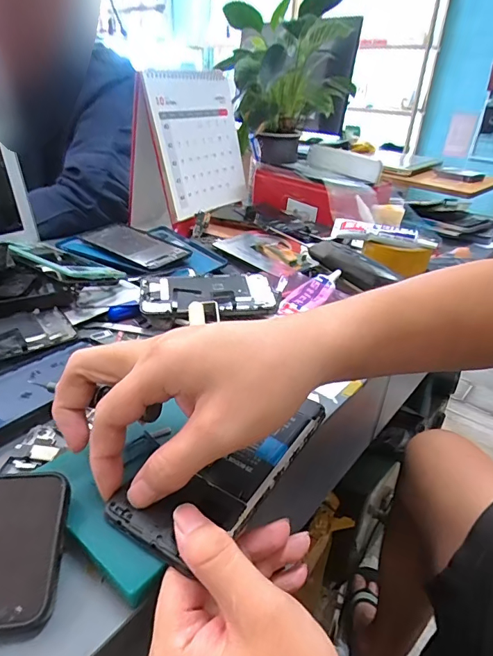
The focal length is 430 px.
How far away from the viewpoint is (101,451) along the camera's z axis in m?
0.240

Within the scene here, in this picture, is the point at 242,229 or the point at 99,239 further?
the point at 242,229

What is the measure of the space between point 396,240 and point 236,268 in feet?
0.706

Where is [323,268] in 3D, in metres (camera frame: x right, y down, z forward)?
(0.100, -0.078, 0.561)

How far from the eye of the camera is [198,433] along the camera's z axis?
211 millimetres

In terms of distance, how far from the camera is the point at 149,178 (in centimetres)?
67.4

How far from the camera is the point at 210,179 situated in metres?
0.740

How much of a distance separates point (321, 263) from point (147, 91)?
339 mm

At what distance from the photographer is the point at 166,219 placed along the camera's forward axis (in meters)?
0.708

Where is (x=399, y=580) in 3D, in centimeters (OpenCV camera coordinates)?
(26.1, 43.2, 70.9)

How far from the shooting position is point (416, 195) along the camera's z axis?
1246 millimetres

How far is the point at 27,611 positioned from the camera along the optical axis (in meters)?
0.204

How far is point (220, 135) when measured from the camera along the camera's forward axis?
0.747 m

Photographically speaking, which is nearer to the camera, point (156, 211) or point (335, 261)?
point (335, 261)

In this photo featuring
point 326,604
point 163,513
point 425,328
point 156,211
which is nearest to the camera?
point 163,513

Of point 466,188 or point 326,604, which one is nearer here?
point 326,604

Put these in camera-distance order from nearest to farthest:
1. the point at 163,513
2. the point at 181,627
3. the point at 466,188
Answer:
the point at 181,627
the point at 163,513
the point at 466,188

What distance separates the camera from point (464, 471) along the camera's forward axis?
0.558 metres

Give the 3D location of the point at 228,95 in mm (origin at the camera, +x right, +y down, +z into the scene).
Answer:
(-30, -397, 755)

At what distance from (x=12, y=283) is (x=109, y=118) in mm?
379

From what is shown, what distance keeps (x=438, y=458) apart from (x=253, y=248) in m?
0.388

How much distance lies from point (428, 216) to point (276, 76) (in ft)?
1.233

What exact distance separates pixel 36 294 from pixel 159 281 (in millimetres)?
130
